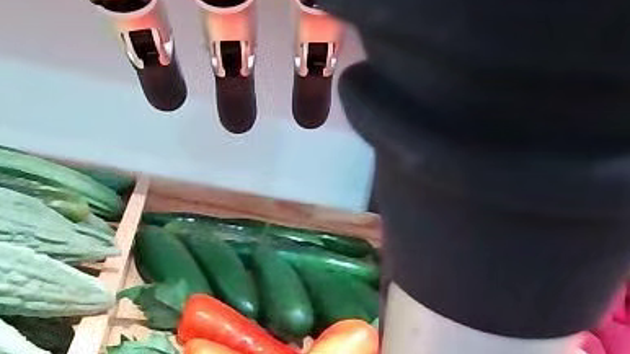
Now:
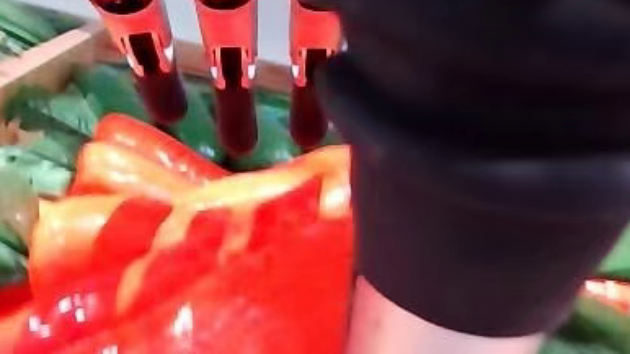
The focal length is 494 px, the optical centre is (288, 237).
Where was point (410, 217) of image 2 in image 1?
on the gripper
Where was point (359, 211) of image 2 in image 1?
on the gripper
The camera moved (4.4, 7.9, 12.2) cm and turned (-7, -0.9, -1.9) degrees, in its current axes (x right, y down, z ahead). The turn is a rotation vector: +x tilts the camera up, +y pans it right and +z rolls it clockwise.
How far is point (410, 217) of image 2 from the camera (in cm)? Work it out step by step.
Match in image 1: it moves with the camera, so can't triangulate
Depth by eye ≈ 5.8 cm
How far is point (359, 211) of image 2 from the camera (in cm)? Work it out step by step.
Match in image 1: it moves with the camera, so can't triangulate
Depth by eye ≈ 6.4 cm
